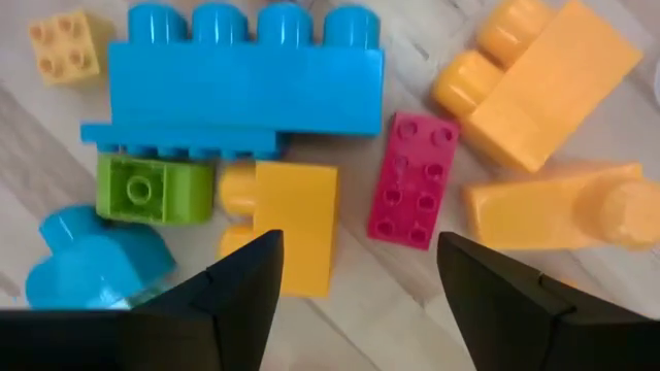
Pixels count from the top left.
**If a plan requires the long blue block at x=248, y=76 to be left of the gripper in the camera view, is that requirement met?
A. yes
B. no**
A

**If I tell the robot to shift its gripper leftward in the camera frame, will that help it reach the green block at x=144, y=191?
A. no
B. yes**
B

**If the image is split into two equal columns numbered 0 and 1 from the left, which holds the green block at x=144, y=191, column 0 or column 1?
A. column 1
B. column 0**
B

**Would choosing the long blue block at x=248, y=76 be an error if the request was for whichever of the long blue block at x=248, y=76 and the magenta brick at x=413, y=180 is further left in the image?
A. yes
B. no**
B

